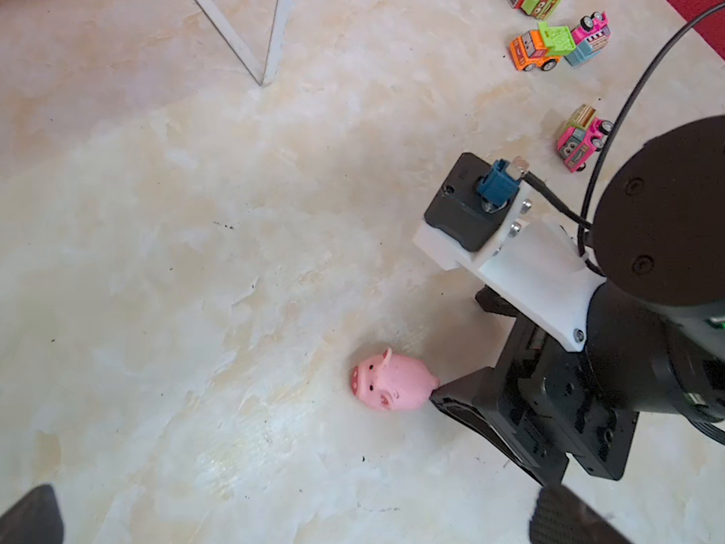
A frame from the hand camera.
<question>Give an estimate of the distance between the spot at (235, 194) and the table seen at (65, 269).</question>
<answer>About 11.9 cm</answer>
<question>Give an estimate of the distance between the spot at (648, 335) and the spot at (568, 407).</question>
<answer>About 4.6 cm</answer>
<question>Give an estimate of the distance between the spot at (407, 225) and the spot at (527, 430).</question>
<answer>About 16.3 cm</answer>
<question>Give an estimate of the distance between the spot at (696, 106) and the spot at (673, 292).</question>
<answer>About 48.6 cm</answer>
